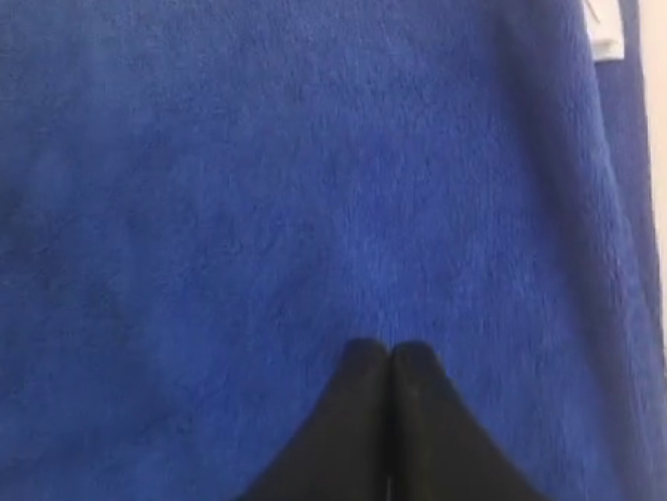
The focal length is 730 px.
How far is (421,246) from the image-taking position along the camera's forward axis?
19.5 cm

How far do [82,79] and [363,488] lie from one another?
0.171 metres

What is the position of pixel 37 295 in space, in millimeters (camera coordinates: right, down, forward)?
(-79, 12, 205)

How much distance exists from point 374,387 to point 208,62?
0.453 ft

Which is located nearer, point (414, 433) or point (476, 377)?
point (414, 433)

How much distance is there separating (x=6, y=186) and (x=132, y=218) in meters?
0.038

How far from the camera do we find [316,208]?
198 millimetres

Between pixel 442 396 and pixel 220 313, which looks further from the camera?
pixel 220 313

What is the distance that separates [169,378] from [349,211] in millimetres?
63

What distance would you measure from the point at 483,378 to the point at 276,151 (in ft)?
0.271

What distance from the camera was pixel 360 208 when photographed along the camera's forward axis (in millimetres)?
198

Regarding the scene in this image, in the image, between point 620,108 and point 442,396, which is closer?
point 442,396

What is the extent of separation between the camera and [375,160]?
0.657 ft

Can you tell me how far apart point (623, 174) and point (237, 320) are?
0.110 m

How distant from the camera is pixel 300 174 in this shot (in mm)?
201

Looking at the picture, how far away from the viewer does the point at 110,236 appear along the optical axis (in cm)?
20.3

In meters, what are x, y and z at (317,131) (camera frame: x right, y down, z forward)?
(-0.004, -0.033, 0.203)

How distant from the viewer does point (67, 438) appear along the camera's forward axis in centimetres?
19.6

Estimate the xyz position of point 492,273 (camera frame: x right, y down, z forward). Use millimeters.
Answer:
(42, 6, 192)

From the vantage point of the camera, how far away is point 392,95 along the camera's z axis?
8.00 inches

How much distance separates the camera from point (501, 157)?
19.7 centimetres
